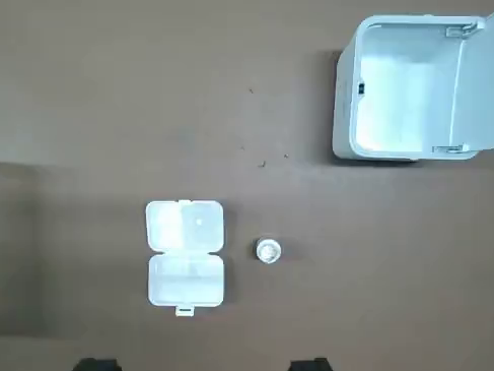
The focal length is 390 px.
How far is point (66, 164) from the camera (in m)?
0.571
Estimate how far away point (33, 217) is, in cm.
58.6
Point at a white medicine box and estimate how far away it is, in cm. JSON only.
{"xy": [431, 86], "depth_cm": 51.9}
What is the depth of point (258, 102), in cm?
54.7
